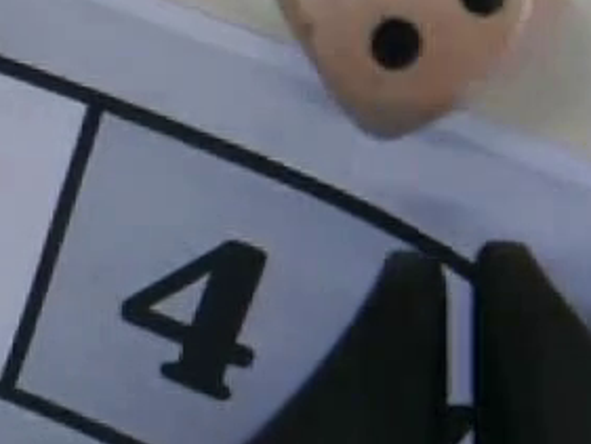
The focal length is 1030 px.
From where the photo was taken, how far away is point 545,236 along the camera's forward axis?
14.1 centimetres

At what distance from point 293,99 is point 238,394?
43 mm

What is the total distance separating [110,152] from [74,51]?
0.01 metres

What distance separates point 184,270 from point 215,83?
2.7cm

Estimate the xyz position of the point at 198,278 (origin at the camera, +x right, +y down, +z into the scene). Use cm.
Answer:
(-1.3, 0.8, 15.2)

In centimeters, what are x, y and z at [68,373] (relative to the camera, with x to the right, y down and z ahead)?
(-3.2, 2.1, 15.9)

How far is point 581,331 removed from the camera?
3.70 inches

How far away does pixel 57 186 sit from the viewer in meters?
0.15

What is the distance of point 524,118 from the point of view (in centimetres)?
13.8

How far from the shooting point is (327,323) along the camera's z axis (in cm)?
15.0

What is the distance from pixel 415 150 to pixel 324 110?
1.4 centimetres

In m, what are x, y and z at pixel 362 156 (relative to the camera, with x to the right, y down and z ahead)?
(0.009, -0.009, 0.143)

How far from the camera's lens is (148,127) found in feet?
0.48

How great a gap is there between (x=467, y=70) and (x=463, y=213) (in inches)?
1.42

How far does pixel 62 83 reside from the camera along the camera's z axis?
0.487ft

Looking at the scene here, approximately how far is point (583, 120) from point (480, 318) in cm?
4.5

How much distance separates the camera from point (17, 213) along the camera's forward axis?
15.4 cm

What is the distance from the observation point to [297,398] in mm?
87
